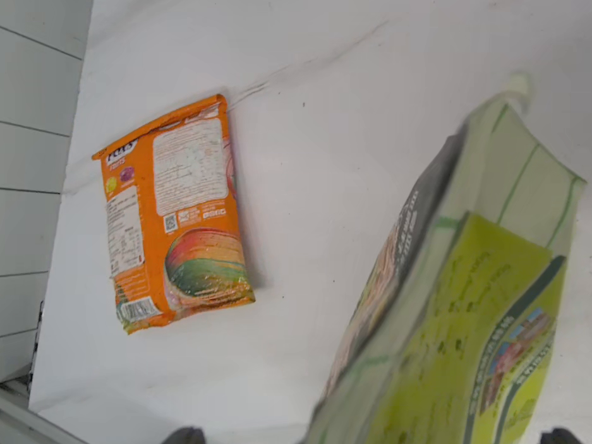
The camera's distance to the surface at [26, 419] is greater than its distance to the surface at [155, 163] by 4.2 inches.
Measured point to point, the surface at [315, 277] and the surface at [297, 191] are 2.4 inches apart.
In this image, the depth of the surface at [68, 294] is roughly 17.7 inches.
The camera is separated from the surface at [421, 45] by 10.7 inches.
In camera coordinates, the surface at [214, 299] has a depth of 12.7 inches.
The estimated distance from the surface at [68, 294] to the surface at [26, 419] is 4.7 inches.
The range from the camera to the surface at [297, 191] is 12.5 inches.
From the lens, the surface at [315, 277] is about 12.0 inches away.
